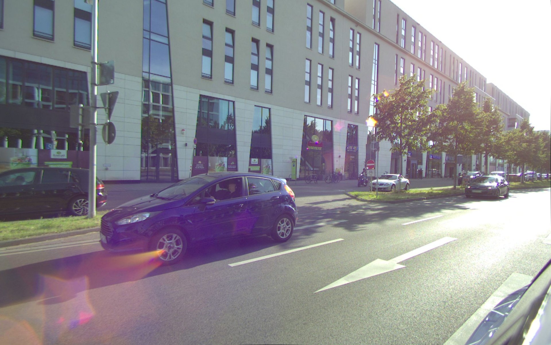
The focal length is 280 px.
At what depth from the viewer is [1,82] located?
1563 cm

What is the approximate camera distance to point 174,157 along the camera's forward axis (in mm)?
21814

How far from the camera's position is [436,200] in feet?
52.0

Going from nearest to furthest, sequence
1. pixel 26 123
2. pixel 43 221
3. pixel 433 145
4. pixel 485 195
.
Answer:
pixel 43 221 → pixel 26 123 → pixel 485 195 → pixel 433 145

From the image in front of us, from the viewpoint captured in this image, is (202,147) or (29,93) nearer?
(29,93)

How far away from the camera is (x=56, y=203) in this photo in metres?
8.05

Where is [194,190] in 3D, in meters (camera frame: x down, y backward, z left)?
(0.38, -5.40, 1.47)

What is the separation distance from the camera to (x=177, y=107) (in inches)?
853

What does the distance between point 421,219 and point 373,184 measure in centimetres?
1207

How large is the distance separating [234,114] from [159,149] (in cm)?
716

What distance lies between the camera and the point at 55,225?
256 inches

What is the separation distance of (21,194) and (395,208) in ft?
41.4

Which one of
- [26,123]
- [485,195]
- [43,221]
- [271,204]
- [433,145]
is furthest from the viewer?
[433,145]

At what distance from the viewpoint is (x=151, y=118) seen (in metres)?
23.7

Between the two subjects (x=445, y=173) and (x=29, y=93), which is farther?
(x=445, y=173)

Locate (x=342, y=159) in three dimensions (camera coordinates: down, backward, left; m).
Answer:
(-1.15, -35.10, -8.66)

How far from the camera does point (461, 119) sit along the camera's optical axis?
22528 mm

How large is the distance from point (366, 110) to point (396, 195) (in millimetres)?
24690

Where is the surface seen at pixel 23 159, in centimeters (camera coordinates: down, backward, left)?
(-53, -1620, 1415)

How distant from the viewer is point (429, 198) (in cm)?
1687

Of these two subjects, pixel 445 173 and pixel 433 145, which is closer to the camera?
pixel 433 145

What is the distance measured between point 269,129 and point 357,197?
543 inches

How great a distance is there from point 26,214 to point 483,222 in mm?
13063
